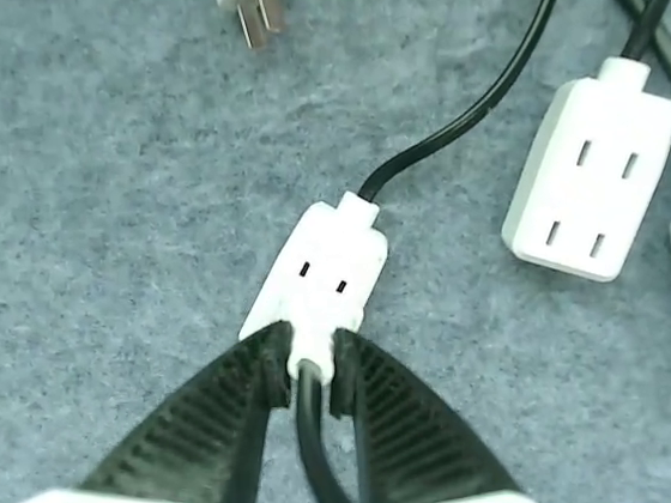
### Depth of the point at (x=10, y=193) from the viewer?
Its depth is about 19.6 centimetres.

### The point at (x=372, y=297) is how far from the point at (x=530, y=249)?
Around 5.4 centimetres, point to point.

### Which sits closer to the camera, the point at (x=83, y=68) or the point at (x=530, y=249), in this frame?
Going with the point at (x=530, y=249).

